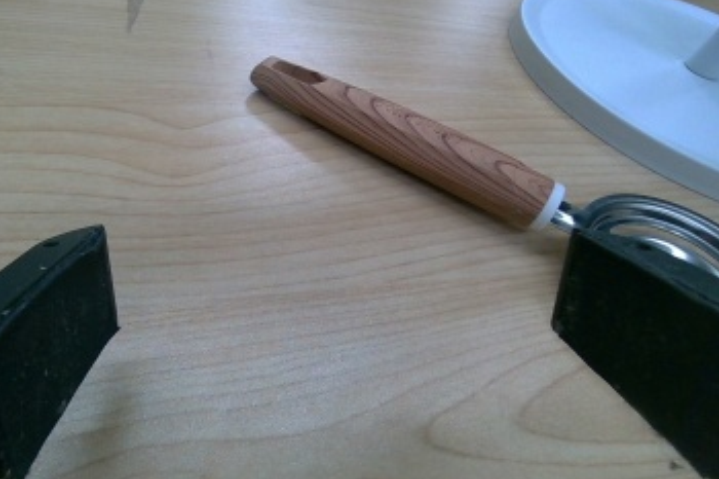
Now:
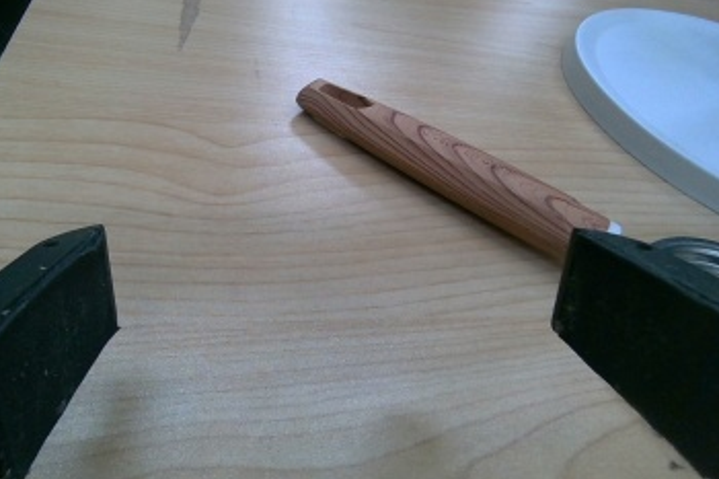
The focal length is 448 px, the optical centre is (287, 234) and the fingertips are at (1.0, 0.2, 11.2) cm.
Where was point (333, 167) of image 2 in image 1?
[290, 144]
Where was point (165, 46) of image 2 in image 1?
[113, 28]
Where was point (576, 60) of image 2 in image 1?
[522, 31]
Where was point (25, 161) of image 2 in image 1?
out of view
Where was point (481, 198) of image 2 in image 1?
[434, 166]
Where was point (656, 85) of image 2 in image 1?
[597, 53]
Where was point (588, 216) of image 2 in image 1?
[535, 179]
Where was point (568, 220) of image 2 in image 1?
[516, 183]
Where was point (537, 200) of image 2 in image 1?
[486, 165]
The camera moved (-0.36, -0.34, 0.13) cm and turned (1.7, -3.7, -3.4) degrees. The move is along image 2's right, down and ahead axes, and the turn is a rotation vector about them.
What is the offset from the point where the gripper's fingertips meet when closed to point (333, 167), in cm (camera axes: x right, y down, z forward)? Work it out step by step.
Match in image 1: (290, 144)
Lens distortion: small
With the camera's turn undone = (290, 144) rotated by (-1.7, 3.7, 3.4) degrees = (324, 159)
Parallax in x = 324 − 333 = -9 px, too small to triangulate
Depth ≈ 16.7 cm
Right of the camera = (x − centre x) × depth / focal length = (333 − 287) × 16.7 / 448 = 1.7 cm
Down from the camera = (y − centre y) × depth / focal length = (167 − 234) × 16.7 / 448 = -2.5 cm
From the fingertips = (right, down, depth) − fingertips = (1.7, -2.5, 16.7) − (1.0, 0.2, 11.2) = (0.7, -2.7, 5.5) cm
If I closed now, would that point be between the fingertips? no
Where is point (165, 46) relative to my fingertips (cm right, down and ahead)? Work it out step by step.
Match in image 1: (113, 28)
Lens distortion: small
With the camera's turn undone = (113, 28) rotated by (-1.7, 3.7, 3.4) degrees = (159, 39)
Parallax in y = 39 − 46 = -7 px, too small to triangulate
Depth ≈ 20.1 cm
Right of the camera = (x − centre x) × depth / focal length = (165 − 287) × 20.1 / 448 = -5.5 cm
Down from the camera = (y − centre y) × depth / focal length = (46 − 234) × 20.1 / 448 = -8.4 cm
From the fingertips = (right, down, depth) − fingertips = (-5.5, -8.4, 20.1) − (1.0, 0.2, 11.2) = (-6.5, -8.6, 8.9) cm
If I closed now, would that point be between the fingertips? no
